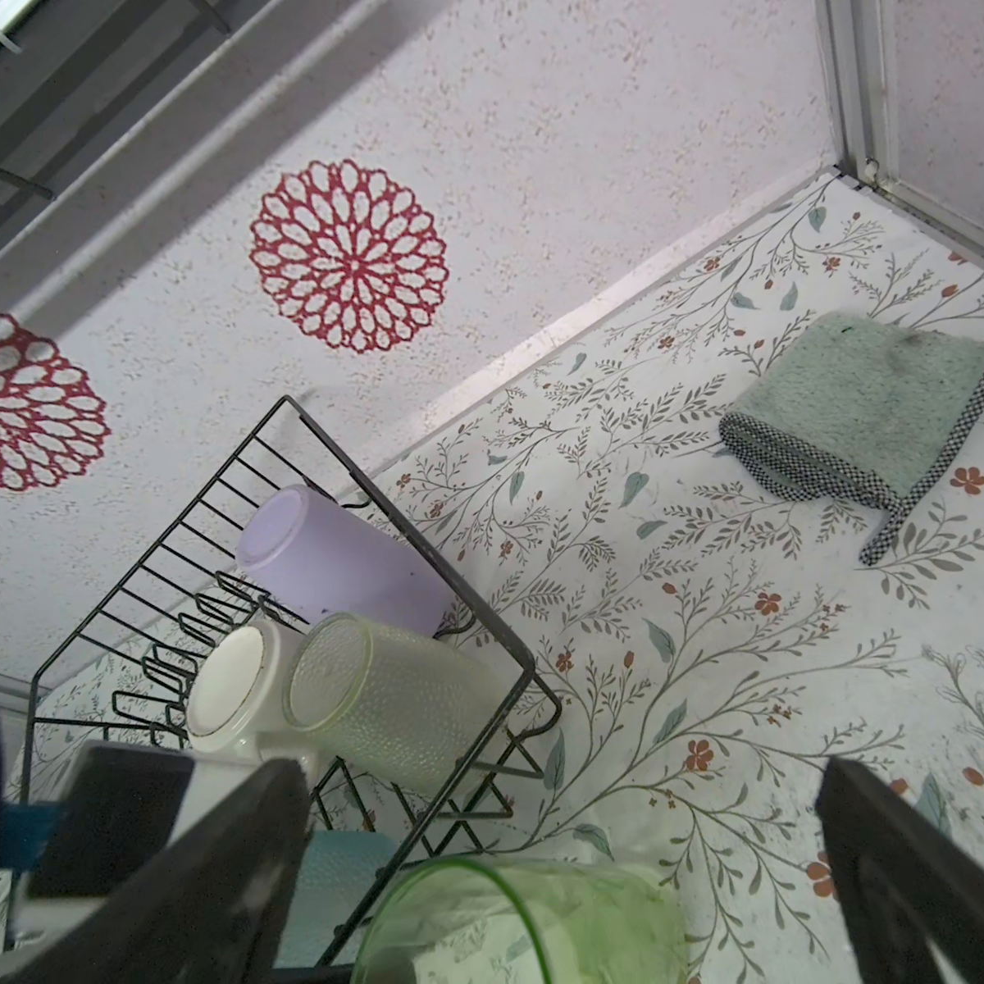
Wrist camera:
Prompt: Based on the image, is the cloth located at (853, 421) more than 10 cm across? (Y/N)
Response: Y.

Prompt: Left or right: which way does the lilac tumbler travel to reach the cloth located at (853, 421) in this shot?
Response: right

